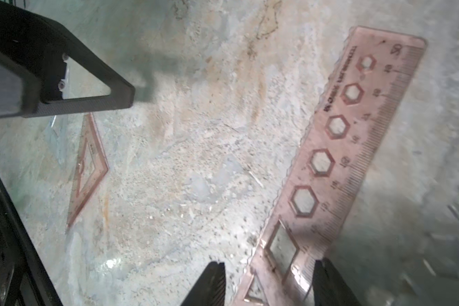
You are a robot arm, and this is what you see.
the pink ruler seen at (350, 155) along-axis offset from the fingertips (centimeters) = 2.5
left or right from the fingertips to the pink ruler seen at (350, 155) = right
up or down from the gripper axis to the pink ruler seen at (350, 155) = up
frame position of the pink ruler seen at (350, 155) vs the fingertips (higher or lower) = higher
